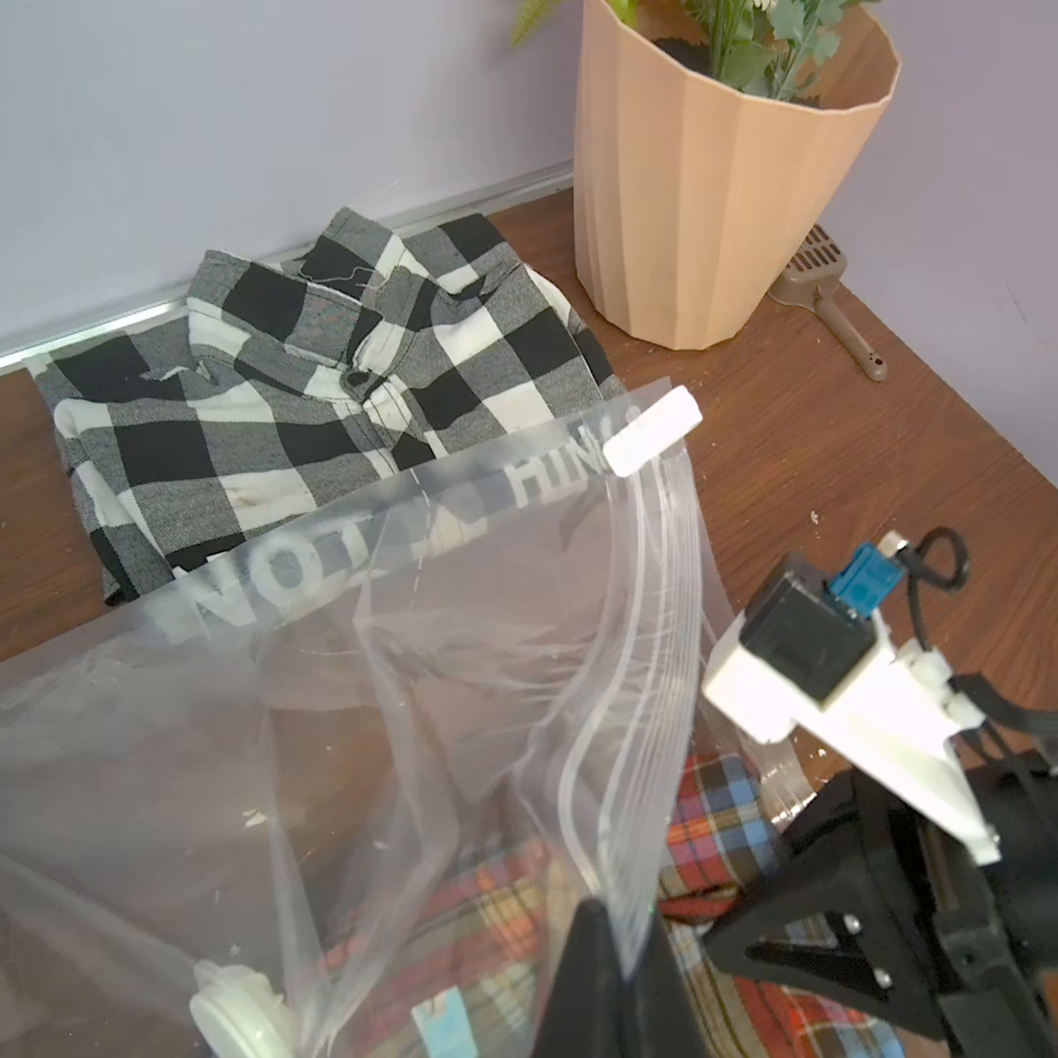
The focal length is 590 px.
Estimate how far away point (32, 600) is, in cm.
30.4
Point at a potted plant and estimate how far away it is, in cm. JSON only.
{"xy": [734, 97], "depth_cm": 30.4}
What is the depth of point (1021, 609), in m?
0.442
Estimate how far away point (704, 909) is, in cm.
21.4
